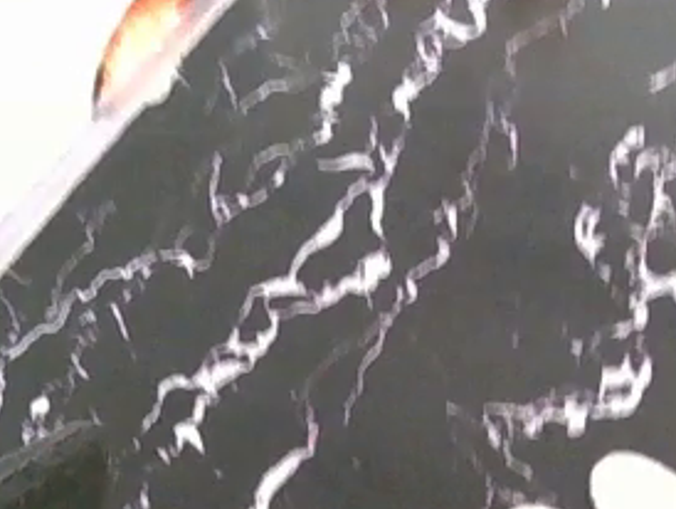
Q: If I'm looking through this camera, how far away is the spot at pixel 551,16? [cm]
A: About 48.4 cm.
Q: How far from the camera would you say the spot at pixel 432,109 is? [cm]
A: About 44.3 cm.
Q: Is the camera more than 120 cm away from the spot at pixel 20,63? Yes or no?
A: No.
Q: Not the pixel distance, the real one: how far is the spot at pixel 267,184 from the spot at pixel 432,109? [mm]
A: About 84 mm.
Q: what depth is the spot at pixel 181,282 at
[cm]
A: About 38.6 cm.
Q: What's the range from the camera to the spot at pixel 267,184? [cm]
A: About 42.0 cm.
